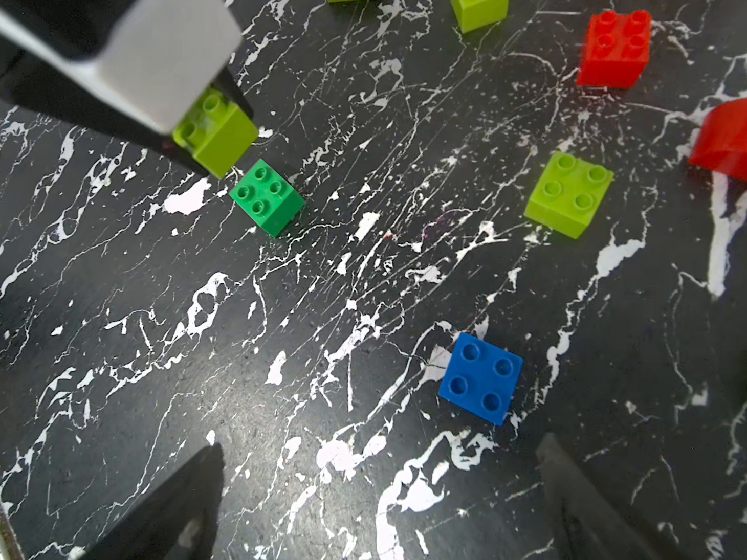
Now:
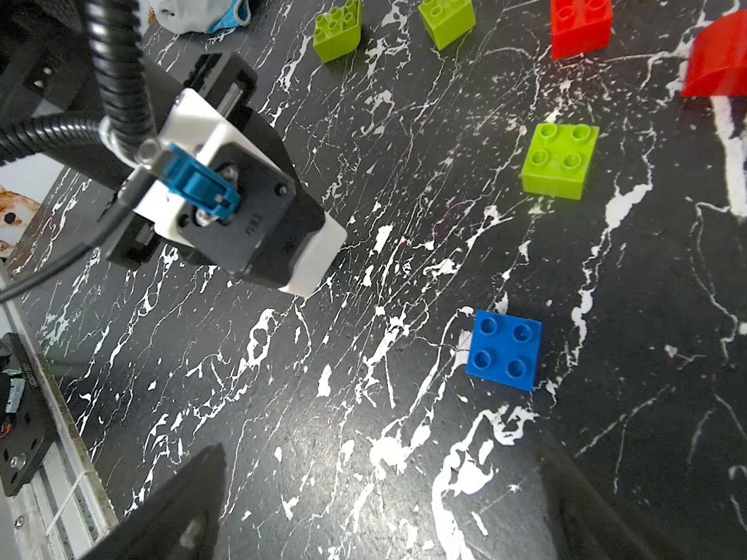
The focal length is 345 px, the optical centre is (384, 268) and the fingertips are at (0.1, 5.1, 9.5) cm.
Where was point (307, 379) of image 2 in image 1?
[256, 362]
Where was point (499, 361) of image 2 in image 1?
[475, 391]
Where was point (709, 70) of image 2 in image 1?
[719, 146]
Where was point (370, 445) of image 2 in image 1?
[318, 446]
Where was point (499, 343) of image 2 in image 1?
[479, 372]
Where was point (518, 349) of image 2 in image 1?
[497, 382]
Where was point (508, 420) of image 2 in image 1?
[467, 445]
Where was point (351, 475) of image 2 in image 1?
[293, 474]
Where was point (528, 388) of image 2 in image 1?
[499, 423]
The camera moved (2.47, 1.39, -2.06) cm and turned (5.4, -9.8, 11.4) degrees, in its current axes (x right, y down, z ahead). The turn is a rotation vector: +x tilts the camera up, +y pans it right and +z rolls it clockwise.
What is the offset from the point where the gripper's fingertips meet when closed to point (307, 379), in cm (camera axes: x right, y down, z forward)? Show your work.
Match in image 1: (256, 362)
Lens distortion: small
Without the rotation = (256, 362) rotated by (-5.4, 9.8, -11.4) degrees = (340, 411)
Parallax in x = 340 − 307 = 33 px
Pixels from centre = 340 − 384 = -44 px
Depth = (focal length × move right − pixels from centre × move ahead) / parallax = (345 × 2.47 − (-44) × (-2.06)) / 33 = (852.15 − 90.64) / 33 = 761.51 / 33 = 23.1 cm
Right of the camera ≈ -5.2 cm
Down from the camera ≈ 6.9 cm
Offset = (right, down, depth) − fingertips = (-5.2, 6.9, 23.1) − (0.1, 5.1, 9.5) = (-5.3, 1.8, 13.6) cm
Would closing now pinch that exact spot? no
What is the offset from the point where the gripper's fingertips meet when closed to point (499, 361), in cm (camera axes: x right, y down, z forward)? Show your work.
Match in image 1: (475, 391)
Lens distortion: small
Without the rotation = (475, 391) rotated by (-5.4, 9.8, -11.4) degrees = (576, 410)
Parallax in x = 576 − 499 = 77 px
Pixels from centre = 576 − 384 = 192 px
Depth = (focal length × move right − pixels from centre × move ahead) / parallax = (345 × 2.47 − 192 × (-2.06)) / 77 = (852.15 − (-395.52)) / 77 = 1247.67 / 77 = 16.2 cm
Right of the camera ≈ 5.4 cm
Down from the camera ≈ 4.1 cm
Offset = (right, down, depth) − fingertips = (5.4, 4.1, 16.2) − (0.1, 5.1, 9.5) = (5.3, -1.0, 6.7) cm
Would closing now pinch that exact spot? no
